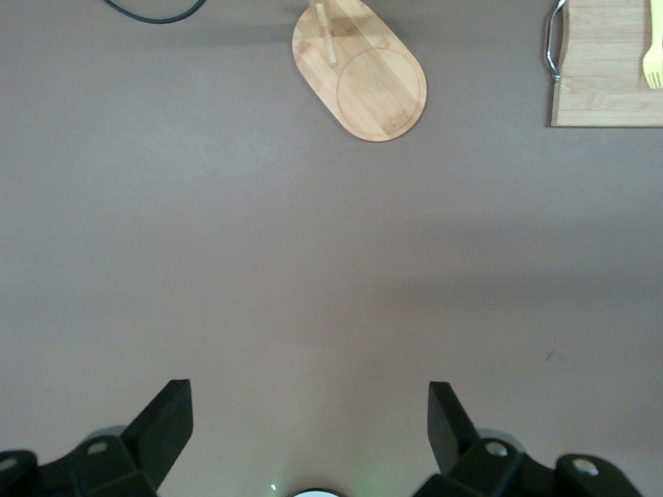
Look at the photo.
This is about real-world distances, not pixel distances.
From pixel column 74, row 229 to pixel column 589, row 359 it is 0.853m.
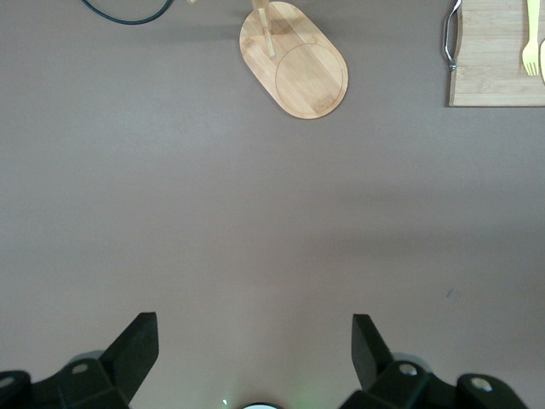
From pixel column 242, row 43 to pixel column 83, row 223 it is 0.455m.
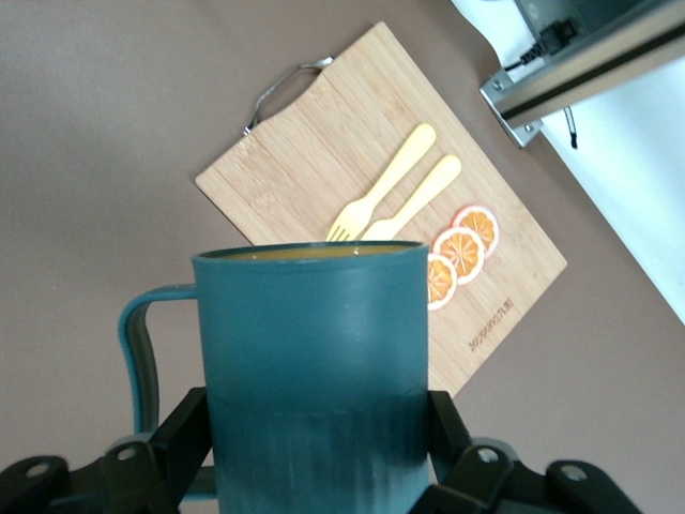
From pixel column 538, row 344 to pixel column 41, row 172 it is 0.523m.
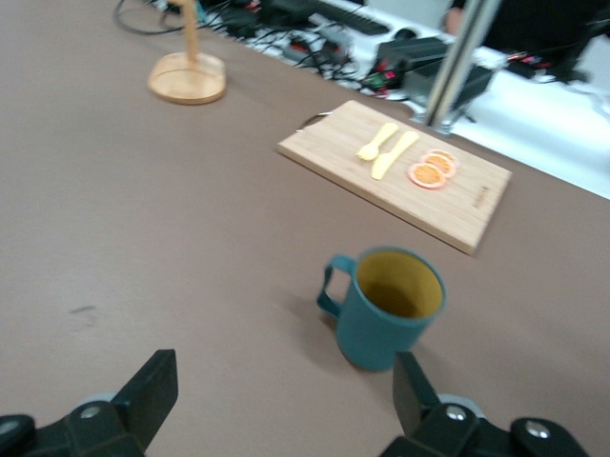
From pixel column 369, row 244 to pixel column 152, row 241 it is 0.268m.
